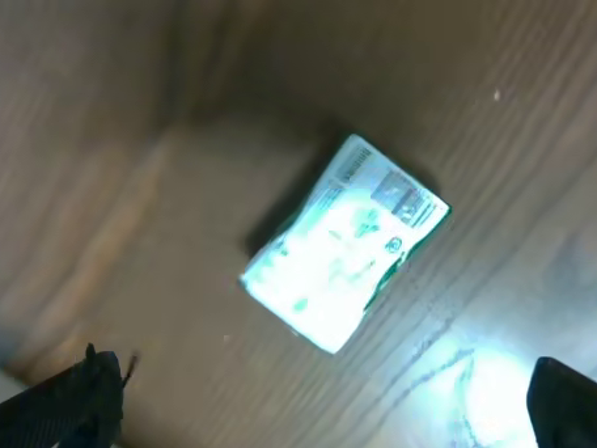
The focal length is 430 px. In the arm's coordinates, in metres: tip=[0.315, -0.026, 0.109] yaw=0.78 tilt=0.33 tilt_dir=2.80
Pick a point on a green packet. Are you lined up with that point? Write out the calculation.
Green packet: pixel (316, 275)
Going straight down, the gripper lands at: (356, 287)
Error right in the image ~ -0.018 m
Error up in the image ~ 0.005 m
Image right, in the arm's axes = (cos(yaw), sin(yaw)) = (cos(0.78), sin(0.78)) = (0.711, 0.703)
Image up, in the arm's axes = (-sin(yaw), cos(yaw)) = (-0.703, 0.711)
Move = error right * image right + error up * image up = -0.018 * (0.711, 0.703) + 0.005 * (-0.703, 0.711) = (-0.016, -0.009) m
New position = tip + move = (0.315, -0.026) + (-0.016, -0.009) = (0.299, -0.035) m
Distance to move = sqrt((-0.016)**2 + (-0.009)**2) = 0.018 m
Lined up (within 0.02 m)? 0.018 < 0.02, so yes
